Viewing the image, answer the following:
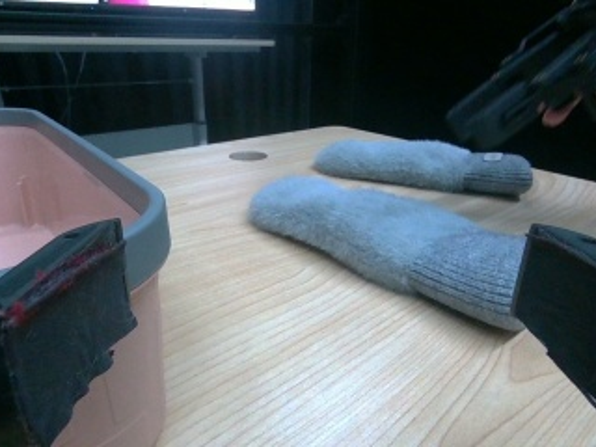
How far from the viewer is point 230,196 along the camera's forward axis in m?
0.382

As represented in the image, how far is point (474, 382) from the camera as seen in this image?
17.7cm

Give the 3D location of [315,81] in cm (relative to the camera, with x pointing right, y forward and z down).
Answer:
(6.6, 154.2, -54.5)

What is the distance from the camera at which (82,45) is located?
1248mm

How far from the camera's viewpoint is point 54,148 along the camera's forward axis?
23.2cm

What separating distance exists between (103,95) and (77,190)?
1.831 metres

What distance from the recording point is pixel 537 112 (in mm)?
256

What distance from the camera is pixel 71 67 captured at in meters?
1.654

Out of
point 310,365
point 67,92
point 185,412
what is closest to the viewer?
point 185,412

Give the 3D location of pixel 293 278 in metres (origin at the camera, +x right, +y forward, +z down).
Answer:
(-0.003, 0.251, 0.034)

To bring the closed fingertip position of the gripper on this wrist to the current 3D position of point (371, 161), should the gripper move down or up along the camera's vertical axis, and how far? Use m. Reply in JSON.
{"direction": "up", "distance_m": 0.072}

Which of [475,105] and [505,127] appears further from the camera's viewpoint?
[475,105]

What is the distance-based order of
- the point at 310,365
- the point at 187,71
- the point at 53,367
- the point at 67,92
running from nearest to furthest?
the point at 53,367, the point at 310,365, the point at 67,92, the point at 187,71

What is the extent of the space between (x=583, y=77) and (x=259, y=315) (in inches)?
9.06

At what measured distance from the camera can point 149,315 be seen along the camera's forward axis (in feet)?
0.392

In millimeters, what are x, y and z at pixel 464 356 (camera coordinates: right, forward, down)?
(78, 192, 63)

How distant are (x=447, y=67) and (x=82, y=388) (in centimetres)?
108.7

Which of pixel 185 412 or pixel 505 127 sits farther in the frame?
pixel 505 127

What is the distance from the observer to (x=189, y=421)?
0.152 meters

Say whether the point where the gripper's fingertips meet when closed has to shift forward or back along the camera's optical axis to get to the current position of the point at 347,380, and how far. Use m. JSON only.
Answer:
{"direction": "forward", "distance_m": 0.062}

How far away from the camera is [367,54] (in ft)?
4.393

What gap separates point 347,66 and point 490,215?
4.009 feet

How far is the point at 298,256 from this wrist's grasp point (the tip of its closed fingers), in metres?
0.166

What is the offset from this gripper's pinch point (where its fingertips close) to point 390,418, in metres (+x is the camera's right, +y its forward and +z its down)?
(0.030, 0.045, 0.069)

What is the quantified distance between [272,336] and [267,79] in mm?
2315

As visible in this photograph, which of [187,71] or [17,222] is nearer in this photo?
[17,222]

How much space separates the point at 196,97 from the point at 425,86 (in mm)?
1039
